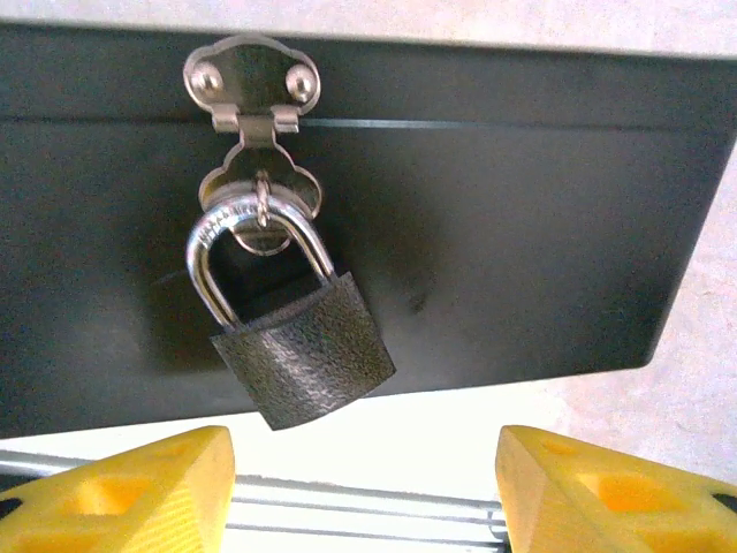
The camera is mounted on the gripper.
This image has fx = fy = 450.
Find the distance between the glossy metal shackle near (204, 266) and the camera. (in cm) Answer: 9
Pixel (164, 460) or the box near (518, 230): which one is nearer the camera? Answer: pixel (164, 460)
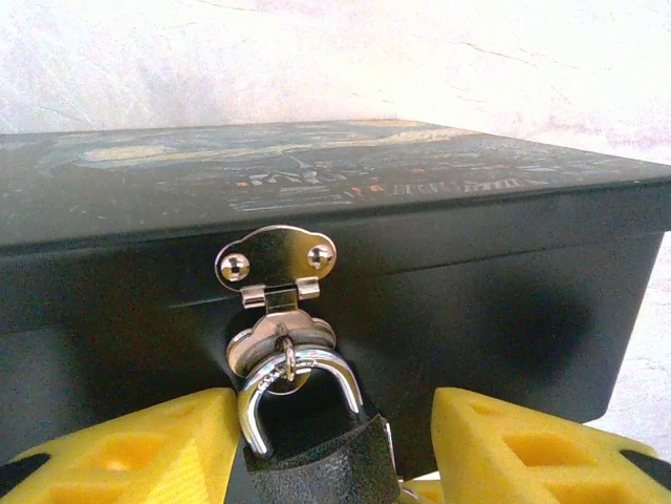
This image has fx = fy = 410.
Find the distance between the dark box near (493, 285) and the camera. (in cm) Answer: 10
